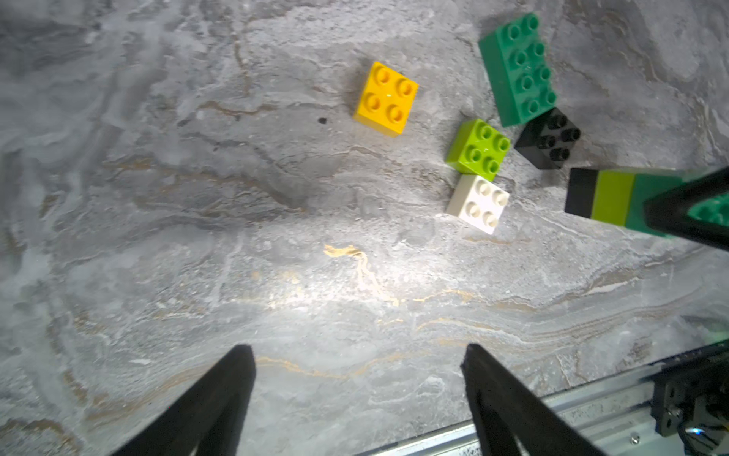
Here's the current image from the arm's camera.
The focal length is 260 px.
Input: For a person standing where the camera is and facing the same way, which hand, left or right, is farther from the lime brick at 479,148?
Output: Left
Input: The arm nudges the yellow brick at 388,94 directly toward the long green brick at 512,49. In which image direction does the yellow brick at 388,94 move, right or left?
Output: Right
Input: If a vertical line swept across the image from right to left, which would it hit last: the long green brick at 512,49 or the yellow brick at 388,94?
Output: The yellow brick
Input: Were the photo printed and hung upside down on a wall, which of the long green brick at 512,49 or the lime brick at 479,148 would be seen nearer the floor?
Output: The long green brick
